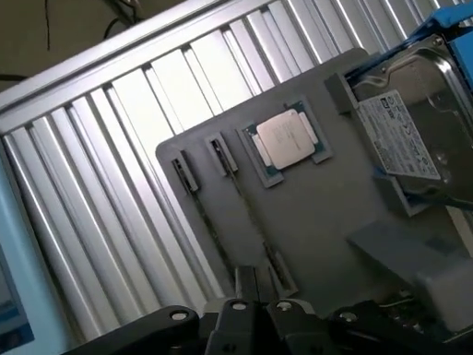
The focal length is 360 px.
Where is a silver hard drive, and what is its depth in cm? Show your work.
Position in the image: (430, 136)
Endpoints: (389, 59), (463, 207)
Span in the image = sqrt((463 - 389)^2 + (207 - 59)^2) = 165 px
Physical span ≈ 9.8 cm
Depth = focal length * physical span / span in the image = 360 * 9.8 / 165 = 21.4 cm
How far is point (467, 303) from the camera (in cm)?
17.6
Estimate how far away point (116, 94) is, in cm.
33.1
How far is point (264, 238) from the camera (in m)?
0.314
